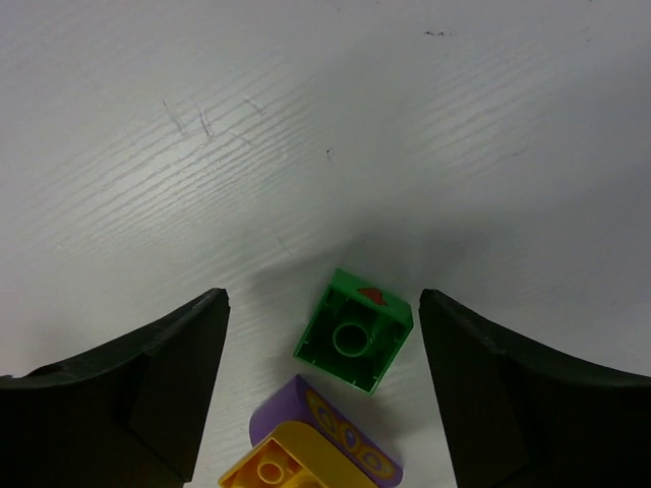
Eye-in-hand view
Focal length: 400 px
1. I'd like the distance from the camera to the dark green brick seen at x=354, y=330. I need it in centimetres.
around 14.1 cm
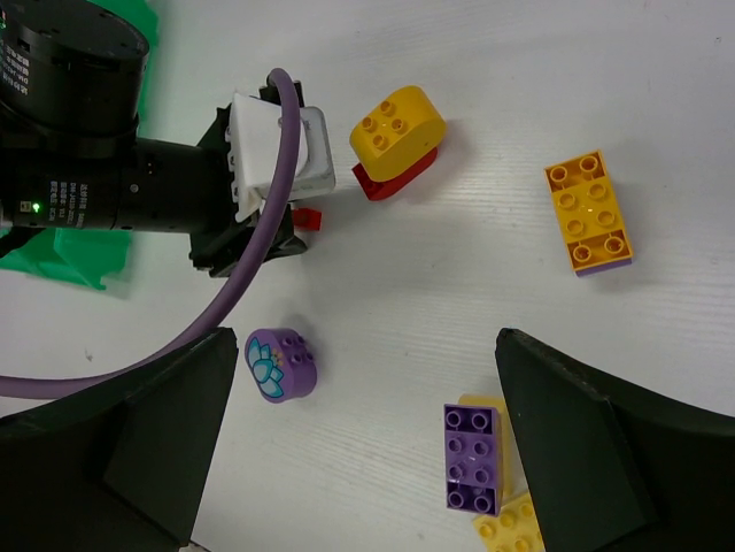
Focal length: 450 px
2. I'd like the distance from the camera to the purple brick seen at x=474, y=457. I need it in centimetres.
around 26.8 cm
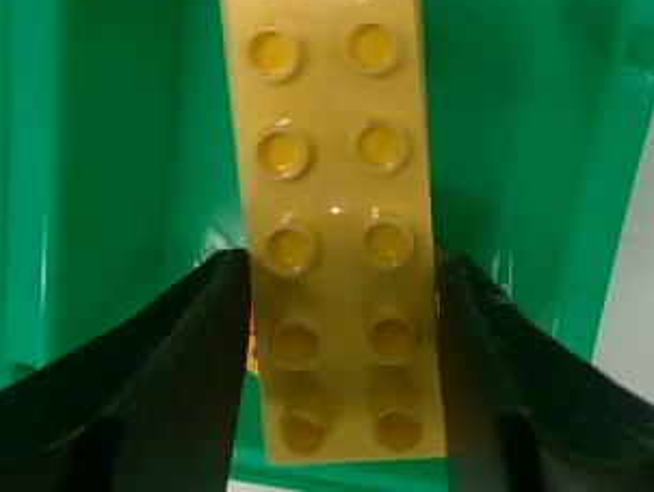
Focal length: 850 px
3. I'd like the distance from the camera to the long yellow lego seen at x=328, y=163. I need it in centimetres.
around 13.4 cm
